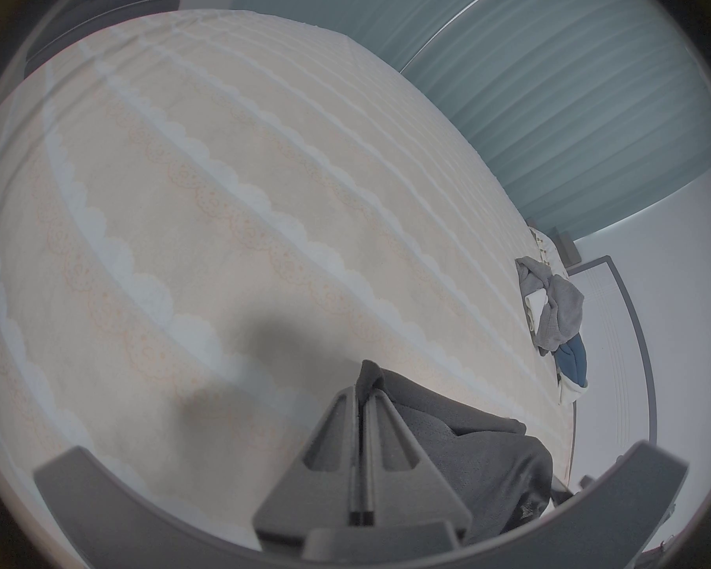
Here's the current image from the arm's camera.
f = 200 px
Query: closer one? pixel x=488, y=393 / pixel x=196, y=250
1) pixel x=488, y=393
2) pixel x=196, y=250
Result: 2) pixel x=196, y=250
Query: Say which is more distant from the camera: pixel x=317, y=220 or pixel x=507, y=406.
1) pixel x=317, y=220
2) pixel x=507, y=406
Result: 2) pixel x=507, y=406
Query: How far is pixel x=488, y=393 away from pixel x=519, y=319?
1) 32.7 centimeters
2) 20.6 centimeters
Result: 2) 20.6 centimeters
Query: Need depth of pixel x=519, y=319 from the camera.
1) 47.1 centimeters
2) 30.5 centimeters
3) 72.9 centimeters
4) 112.7 centimeters
Result: 2) 30.5 centimeters
Query: Work out which of pixel x=533, y=270 and pixel x=292, y=349 is closer to the camera.
1) pixel x=292, y=349
2) pixel x=533, y=270
Result: 1) pixel x=292, y=349
